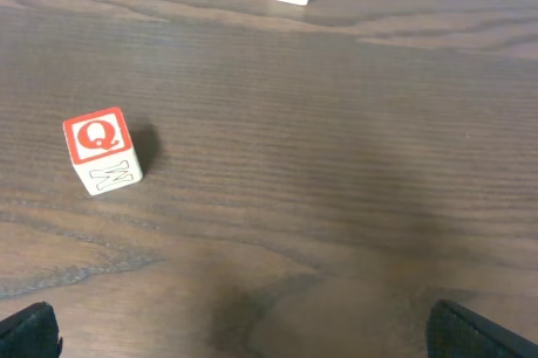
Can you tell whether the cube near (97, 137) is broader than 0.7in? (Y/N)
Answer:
Y.
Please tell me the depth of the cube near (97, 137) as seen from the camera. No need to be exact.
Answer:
7in.
